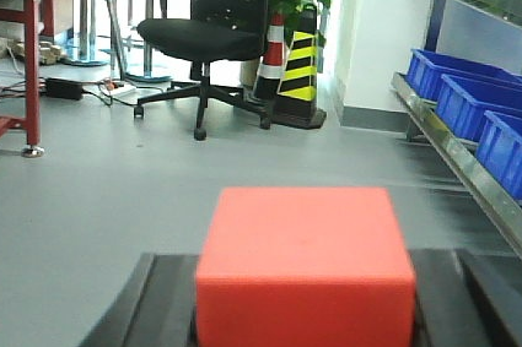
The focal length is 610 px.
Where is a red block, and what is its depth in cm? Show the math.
Pixel: (306, 275)
Edge pixels: (197, 314), (412, 314)
Size in pixels = 412 − 197 = 215 px
True size ≈ 3.1 cm
Distance = focal length × true size ÷ size in pixels = 610 × 3.1 ÷ 215 = 8.8 cm
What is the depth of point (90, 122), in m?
2.841
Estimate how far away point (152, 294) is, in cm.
9.5
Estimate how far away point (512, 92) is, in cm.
241.7
